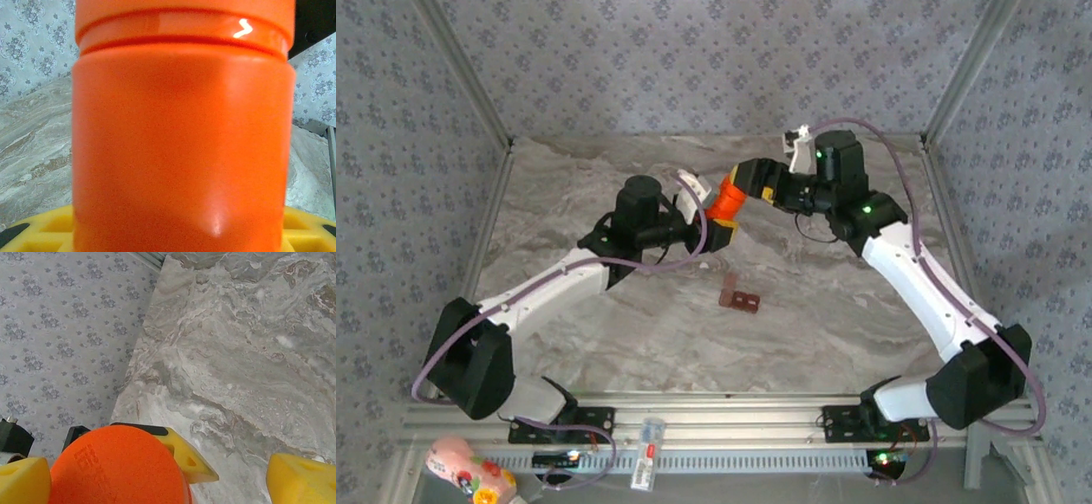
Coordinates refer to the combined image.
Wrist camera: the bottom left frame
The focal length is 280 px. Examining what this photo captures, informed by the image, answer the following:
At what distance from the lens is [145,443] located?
0.101 meters

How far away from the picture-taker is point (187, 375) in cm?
57.1

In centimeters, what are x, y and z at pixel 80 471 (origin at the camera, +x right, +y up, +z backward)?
(-3.1, -3.3, -9.8)

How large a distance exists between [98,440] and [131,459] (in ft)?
0.048

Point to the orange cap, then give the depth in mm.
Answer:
[115, 484], 95 mm

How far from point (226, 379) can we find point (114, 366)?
0.413m

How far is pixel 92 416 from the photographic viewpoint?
2.578 feet

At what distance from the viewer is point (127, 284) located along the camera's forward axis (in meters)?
0.803

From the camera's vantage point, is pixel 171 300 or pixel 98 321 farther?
pixel 98 321

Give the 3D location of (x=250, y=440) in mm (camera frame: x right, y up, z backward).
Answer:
(123, -93, -423)

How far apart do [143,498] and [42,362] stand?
26.54 inches

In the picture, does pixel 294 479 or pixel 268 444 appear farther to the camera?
pixel 268 444

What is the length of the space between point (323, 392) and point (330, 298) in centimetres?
13.6

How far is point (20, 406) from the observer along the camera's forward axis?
66.7cm

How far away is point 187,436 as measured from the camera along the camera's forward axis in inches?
20.54

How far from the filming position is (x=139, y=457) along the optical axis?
0.099 m

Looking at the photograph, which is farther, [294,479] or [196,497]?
[196,497]

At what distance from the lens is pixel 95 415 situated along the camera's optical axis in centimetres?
79.2
